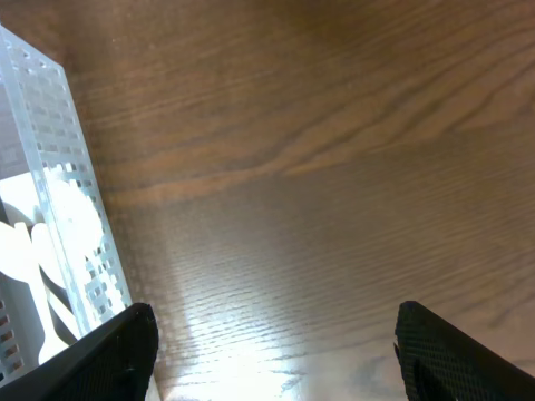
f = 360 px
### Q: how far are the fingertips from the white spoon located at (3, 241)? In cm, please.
30.2

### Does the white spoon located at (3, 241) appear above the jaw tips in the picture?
yes

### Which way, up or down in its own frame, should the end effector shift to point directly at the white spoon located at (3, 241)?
down

